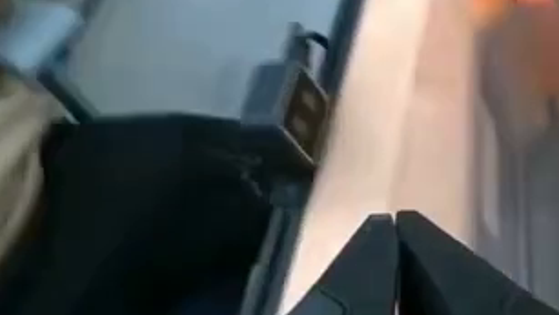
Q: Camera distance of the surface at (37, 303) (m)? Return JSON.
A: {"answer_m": 0.552}
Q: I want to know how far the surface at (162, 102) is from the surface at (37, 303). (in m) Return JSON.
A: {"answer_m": 1.306}
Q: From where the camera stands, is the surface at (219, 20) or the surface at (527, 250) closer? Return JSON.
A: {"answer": "surface at (527, 250)"}
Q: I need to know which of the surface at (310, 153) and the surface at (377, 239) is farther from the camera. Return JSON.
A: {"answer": "surface at (310, 153)"}
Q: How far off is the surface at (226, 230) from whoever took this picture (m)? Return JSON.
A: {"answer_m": 0.540}
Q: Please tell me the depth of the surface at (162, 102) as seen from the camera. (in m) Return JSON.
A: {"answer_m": 1.816}
